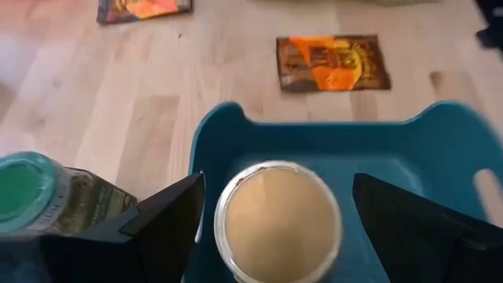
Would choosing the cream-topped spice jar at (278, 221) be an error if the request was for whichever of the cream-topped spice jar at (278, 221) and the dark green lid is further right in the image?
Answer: no
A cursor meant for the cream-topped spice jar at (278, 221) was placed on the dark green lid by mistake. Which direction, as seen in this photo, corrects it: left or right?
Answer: right
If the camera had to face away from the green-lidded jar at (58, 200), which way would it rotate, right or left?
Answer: right
